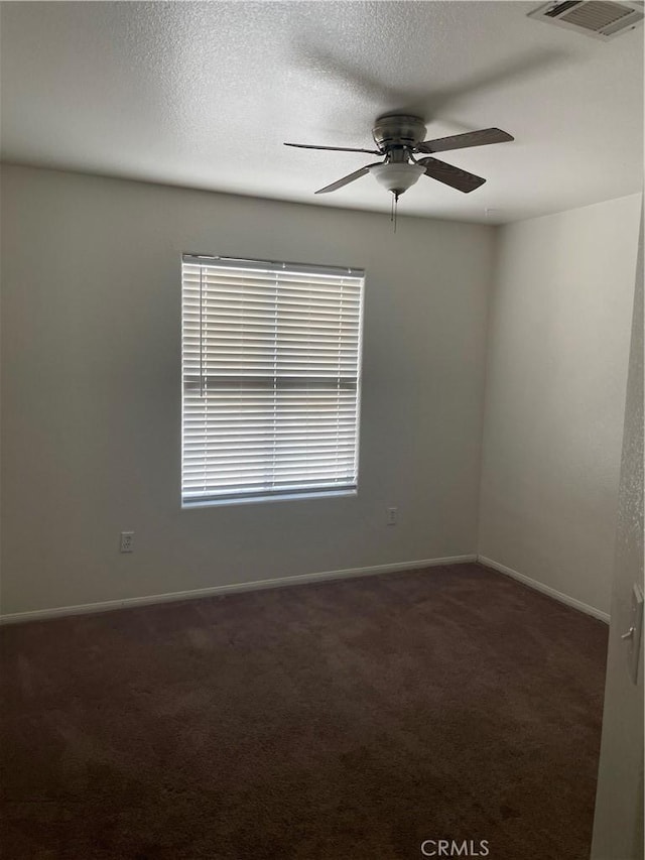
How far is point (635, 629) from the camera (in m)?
1.146
